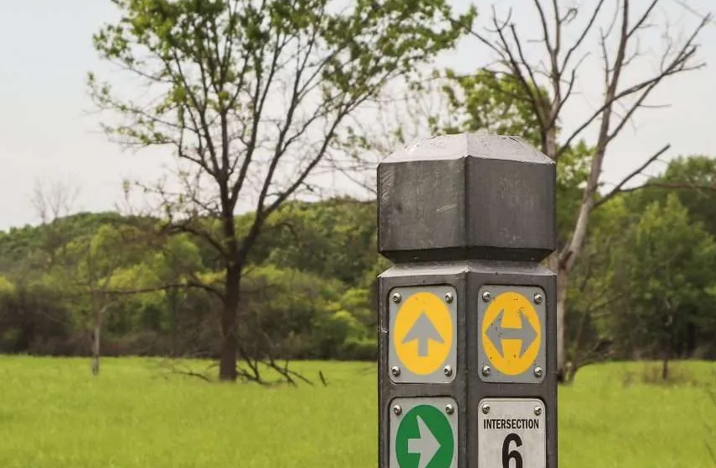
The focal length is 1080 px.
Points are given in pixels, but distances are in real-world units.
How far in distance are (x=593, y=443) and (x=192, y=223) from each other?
1351 centimetres

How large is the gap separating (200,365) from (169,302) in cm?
2515

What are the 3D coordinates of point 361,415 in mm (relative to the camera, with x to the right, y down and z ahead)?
(34, 2674, 15929)

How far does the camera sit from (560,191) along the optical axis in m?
36.2

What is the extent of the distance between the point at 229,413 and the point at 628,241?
48.5 m

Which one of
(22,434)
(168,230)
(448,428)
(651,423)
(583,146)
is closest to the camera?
(448,428)

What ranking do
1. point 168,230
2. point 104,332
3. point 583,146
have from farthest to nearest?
1. point 104,332
2. point 583,146
3. point 168,230

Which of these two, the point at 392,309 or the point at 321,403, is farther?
the point at 321,403

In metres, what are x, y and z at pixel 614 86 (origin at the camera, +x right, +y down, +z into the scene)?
(5.63, -3.27, 25.20)

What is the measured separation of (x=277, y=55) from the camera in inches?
961

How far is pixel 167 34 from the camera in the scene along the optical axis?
23468 mm

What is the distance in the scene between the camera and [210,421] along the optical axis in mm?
14179

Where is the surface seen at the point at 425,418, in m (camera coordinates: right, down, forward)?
(0.11, 0.32, 1.87)

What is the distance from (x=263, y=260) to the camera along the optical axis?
3987 centimetres

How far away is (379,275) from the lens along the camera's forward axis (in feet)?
6.23

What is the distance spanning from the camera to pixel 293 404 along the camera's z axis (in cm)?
1746

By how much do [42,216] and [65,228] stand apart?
311 inches

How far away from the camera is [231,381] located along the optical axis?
24.3 m

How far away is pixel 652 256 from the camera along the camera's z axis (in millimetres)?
63079

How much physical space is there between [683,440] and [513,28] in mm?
12737

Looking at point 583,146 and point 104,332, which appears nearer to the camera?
point 583,146

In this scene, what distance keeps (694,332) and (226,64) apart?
161 ft

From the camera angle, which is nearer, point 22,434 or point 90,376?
point 22,434
